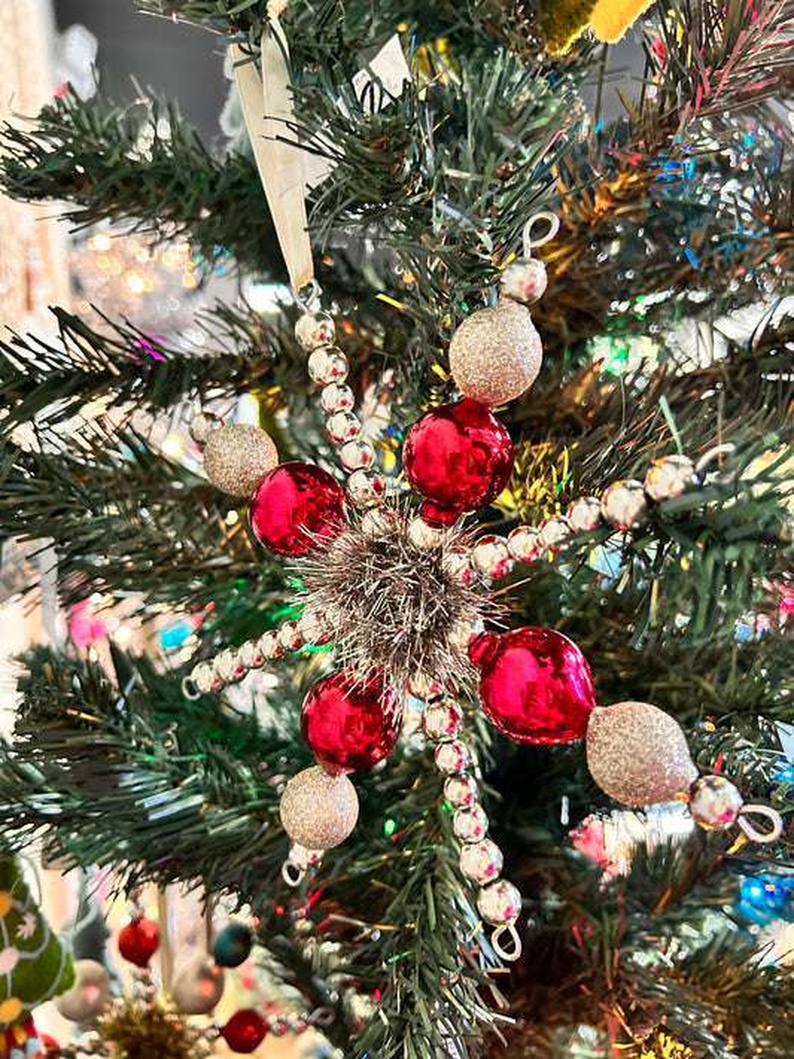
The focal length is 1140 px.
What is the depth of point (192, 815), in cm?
28.8
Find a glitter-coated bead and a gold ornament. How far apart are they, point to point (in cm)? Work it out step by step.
Glitter-coated bead: at (319, 809), depth ≈ 23.6 cm
Gold ornament: at (638, 754), depth ≈ 20.1 cm
Difference across the image ≈ 6.2 cm
Depth difference = 23.6 - 20.1 = 3.5 cm
Straight-line distance = √(difference across the image² + depth difference²) = √(6.2² + 3.5²) = 7.1 cm
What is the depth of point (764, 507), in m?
0.178
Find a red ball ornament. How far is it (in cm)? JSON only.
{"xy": [456, 459], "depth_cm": 21.8}
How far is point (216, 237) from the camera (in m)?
0.329
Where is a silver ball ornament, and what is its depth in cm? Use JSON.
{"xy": [496, 353], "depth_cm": 20.7}
